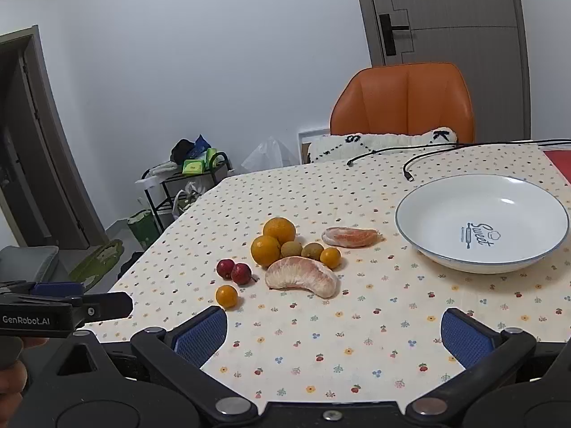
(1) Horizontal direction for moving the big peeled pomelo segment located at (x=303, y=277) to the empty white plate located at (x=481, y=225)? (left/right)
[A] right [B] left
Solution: A
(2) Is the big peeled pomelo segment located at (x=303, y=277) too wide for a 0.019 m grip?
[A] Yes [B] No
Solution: A
